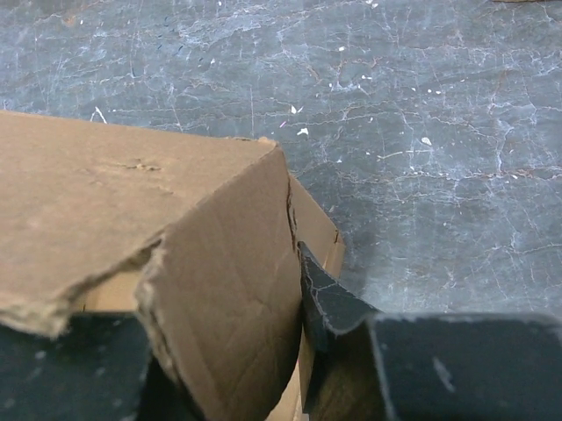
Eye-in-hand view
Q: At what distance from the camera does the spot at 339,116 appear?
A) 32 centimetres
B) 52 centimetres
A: A
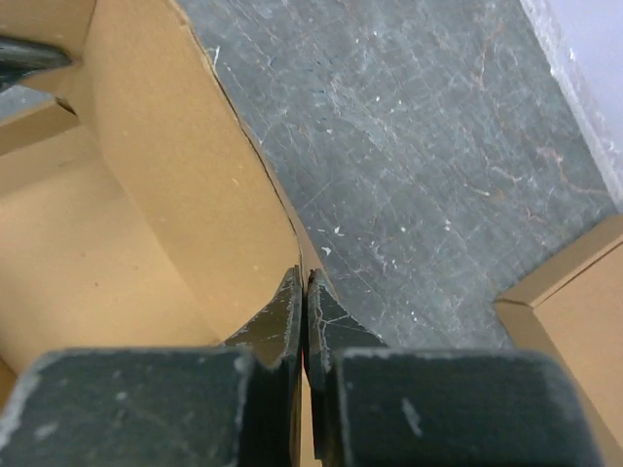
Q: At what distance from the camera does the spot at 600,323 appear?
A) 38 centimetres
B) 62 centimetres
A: A
